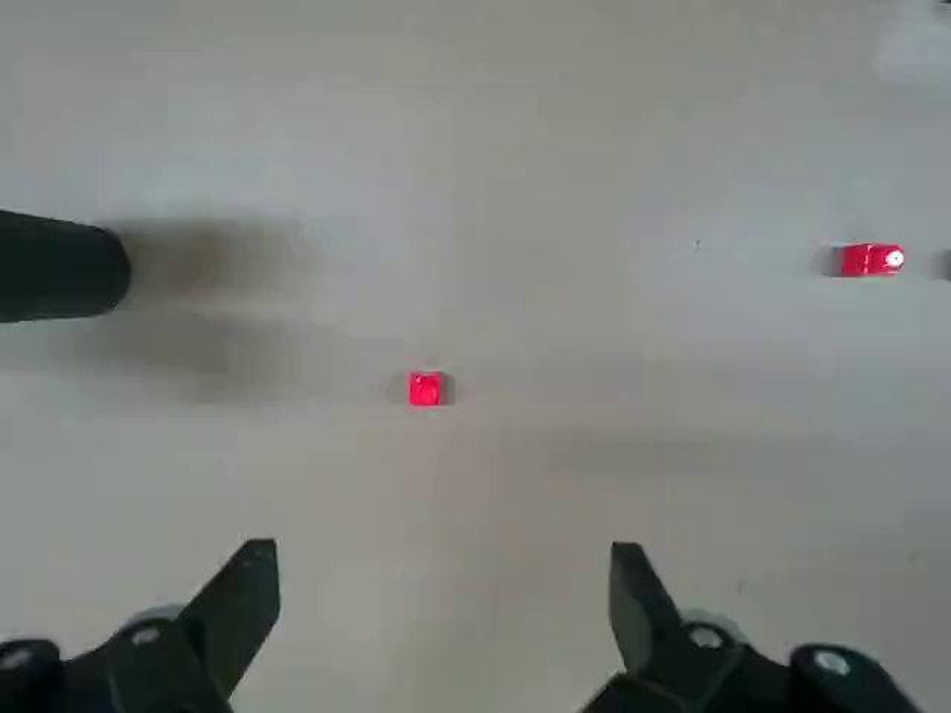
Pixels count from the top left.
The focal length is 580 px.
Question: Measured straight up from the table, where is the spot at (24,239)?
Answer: roughly 15.7 cm

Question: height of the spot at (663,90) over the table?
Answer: roughly 0.0 cm

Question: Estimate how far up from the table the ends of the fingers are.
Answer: roughly 47.2 cm

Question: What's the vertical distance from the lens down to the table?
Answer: roughly 62.1 cm

